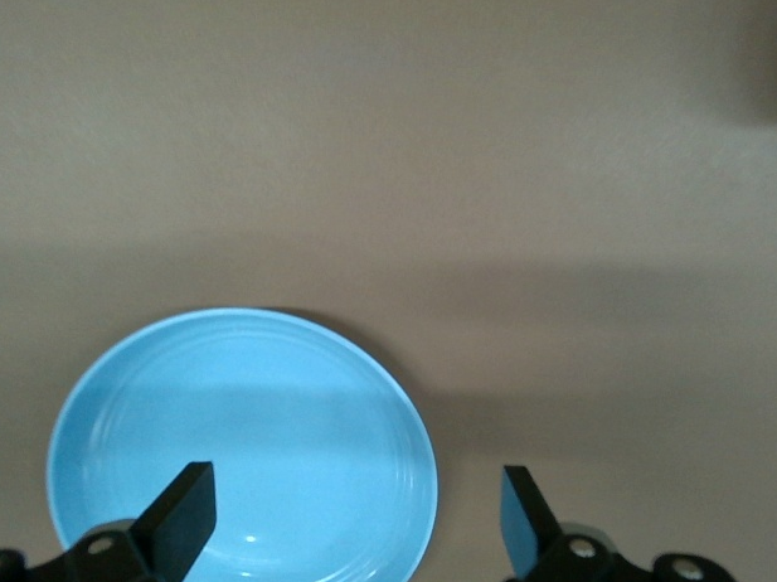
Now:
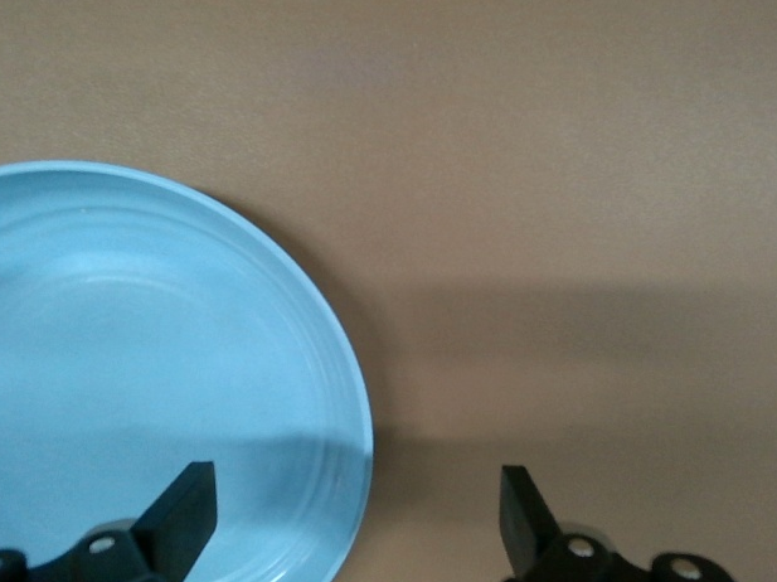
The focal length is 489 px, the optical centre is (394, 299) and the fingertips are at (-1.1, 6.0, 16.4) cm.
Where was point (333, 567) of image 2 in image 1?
[416, 563]
